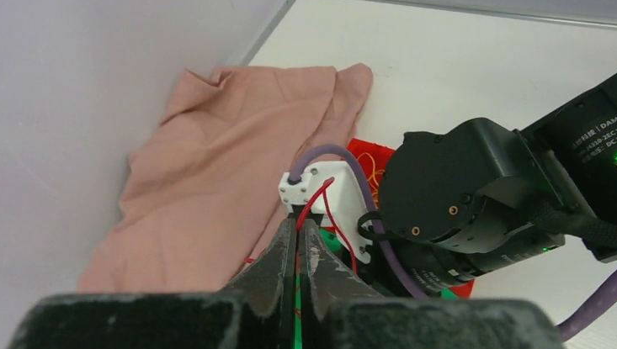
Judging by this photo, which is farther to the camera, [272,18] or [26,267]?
[272,18]

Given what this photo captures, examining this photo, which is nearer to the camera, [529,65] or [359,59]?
[529,65]

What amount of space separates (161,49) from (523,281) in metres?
0.562

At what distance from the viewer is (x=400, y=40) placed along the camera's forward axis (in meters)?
0.615

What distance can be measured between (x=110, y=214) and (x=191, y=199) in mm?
142

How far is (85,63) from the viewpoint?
44.8 centimetres

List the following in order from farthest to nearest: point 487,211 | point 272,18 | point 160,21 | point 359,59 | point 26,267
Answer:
point 272,18 > point 359,59 > point 160,21 > point 26,267 > point 487,211

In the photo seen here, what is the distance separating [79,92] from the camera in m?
0.452

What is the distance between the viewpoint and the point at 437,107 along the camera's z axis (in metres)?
0.527

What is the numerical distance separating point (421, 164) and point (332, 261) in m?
0.102

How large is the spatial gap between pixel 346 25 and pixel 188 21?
0.275 meters

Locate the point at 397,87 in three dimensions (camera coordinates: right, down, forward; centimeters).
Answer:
(13.7, -13.5, 56.4)

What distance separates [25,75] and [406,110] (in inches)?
18.89

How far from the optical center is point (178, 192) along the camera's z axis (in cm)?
52.7

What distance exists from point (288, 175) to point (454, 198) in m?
0.124

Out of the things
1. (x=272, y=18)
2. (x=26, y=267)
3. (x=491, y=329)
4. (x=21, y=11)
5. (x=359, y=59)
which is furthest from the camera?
(x=272, y=18)

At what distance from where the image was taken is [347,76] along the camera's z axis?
1.879 ft

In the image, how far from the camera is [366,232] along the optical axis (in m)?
0.248

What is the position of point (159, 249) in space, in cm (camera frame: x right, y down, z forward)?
(-19.4, 9.7, 46.6)

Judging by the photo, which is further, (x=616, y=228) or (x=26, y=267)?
(x=26, y=267)

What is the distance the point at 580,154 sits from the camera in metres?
0.188

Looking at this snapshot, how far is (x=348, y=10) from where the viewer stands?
68.5 centimetres

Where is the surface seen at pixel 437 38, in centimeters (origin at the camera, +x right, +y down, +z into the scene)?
(21.1, -22.3, 59.9)
